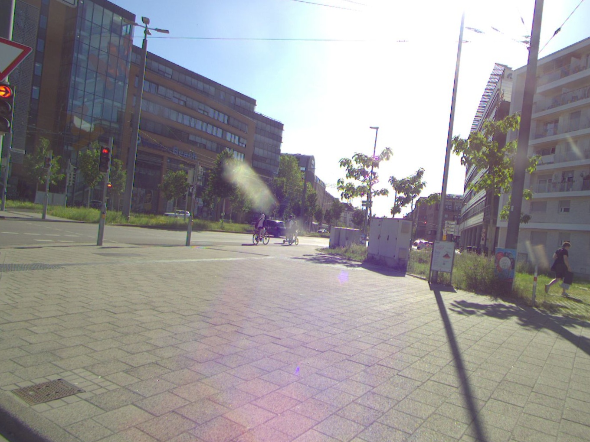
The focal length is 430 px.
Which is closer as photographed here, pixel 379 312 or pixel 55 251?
pixel 379 312

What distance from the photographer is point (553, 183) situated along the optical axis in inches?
1543

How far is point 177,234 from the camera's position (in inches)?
1056

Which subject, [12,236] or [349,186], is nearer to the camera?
[12,236]

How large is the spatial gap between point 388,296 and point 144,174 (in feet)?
245

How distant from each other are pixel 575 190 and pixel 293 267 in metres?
35.5

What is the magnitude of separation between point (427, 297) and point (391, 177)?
24.5 m

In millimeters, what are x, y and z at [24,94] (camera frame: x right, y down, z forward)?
(-36133, -16356, 63389)

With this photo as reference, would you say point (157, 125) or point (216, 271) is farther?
point (157, 125)

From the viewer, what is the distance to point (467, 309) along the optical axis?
8.29 m

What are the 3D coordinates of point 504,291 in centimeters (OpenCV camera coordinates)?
(565, 182, 1092)

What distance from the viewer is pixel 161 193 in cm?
8011

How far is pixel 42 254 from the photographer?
1151 cm

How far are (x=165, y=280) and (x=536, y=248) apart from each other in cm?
4300

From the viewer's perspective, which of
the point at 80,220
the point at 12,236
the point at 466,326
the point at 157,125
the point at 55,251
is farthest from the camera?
the point at 157,125

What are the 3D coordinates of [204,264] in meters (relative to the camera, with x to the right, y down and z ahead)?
(-2.42, 1.16, 12.03)

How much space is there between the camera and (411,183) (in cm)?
3138

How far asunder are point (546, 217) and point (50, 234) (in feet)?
135

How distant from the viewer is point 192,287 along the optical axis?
318 inches

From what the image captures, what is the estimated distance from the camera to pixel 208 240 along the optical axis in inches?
991

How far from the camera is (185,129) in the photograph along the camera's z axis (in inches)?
3283

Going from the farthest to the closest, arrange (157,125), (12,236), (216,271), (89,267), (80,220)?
(157,125), (80,220), (12,236), (216,271), (89,267)

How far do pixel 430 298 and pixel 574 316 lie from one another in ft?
10.3
